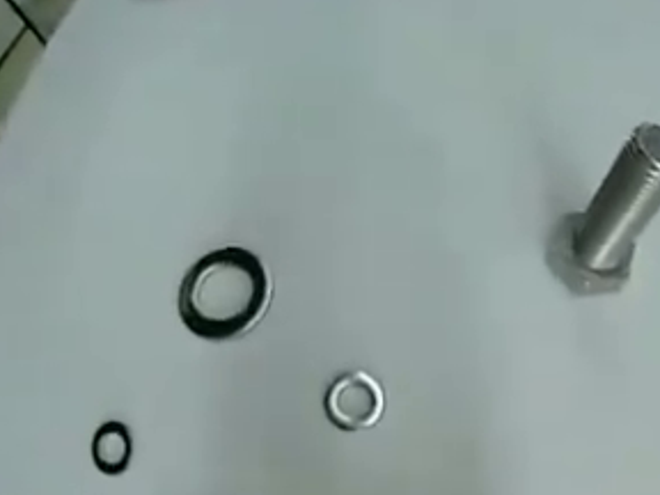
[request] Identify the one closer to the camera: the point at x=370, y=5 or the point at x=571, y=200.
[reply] It's the point at x=571, y=200.
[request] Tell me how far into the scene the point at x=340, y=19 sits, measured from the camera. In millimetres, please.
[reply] Around 250 millimeters.
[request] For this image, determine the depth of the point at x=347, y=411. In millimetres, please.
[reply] Its depth is about 144 millimeters.
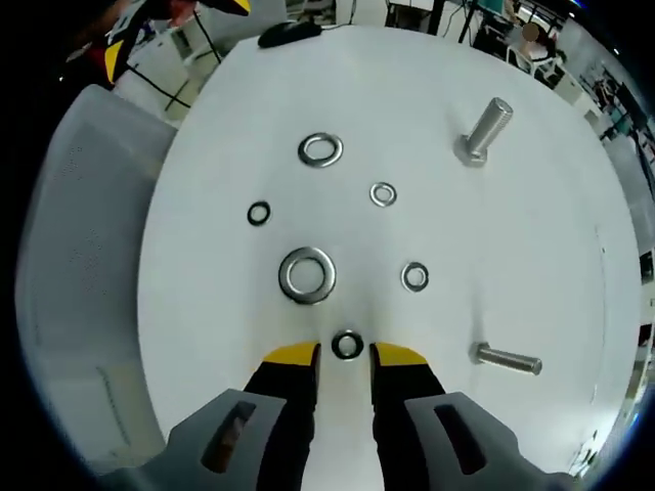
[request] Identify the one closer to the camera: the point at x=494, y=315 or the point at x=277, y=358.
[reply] It's the point at x=277, y=358.
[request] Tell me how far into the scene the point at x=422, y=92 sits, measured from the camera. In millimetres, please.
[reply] Around 177 millimeters.
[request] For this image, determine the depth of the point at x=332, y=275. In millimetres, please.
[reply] Its depth is about 131 millimeters.
